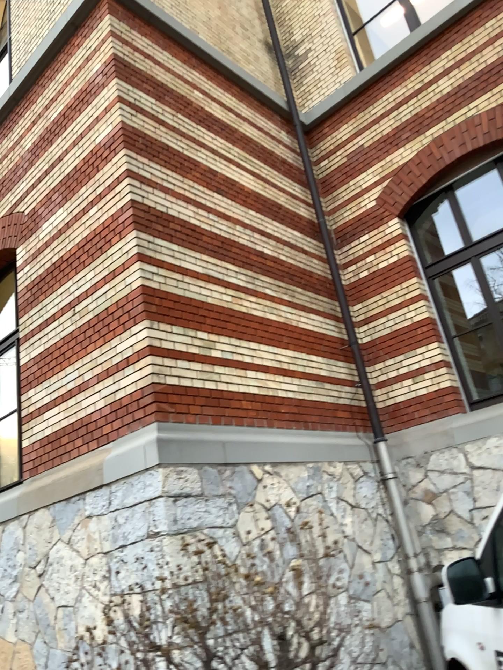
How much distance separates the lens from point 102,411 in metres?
4.29

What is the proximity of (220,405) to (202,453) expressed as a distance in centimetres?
56

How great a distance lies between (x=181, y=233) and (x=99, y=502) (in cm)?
223

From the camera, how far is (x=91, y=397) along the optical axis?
14.4 feet

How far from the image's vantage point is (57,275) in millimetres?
4926

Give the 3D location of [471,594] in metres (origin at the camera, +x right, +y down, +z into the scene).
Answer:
(1.04, 1.25, 2.61)

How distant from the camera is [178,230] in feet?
15.3

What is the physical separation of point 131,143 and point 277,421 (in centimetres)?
273

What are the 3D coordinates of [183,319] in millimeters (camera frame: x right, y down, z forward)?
(-535, -69, 4438)

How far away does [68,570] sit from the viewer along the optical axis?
12.9 ft

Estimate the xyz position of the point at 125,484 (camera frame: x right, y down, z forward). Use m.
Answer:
(-0.84, 1.06, 3.75)

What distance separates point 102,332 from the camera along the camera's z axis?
4.44m

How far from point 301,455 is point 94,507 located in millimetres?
1712

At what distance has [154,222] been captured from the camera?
4.52 m

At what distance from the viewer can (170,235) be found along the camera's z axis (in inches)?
180

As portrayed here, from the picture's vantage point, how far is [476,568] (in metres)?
2.68

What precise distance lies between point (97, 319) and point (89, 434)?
3.02 feet
